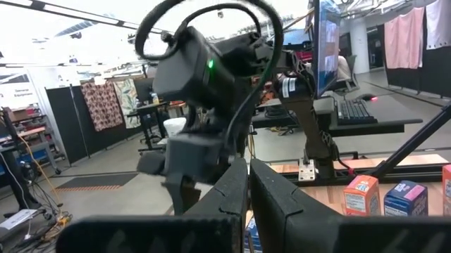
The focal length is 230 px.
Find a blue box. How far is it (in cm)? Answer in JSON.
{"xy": [406, 197], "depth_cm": 39.8}
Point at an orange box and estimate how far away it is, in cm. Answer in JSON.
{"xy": [362, 199], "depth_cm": 44.2}
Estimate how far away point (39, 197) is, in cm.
315.4
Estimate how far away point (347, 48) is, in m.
5.09
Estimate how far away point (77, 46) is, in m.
5.01
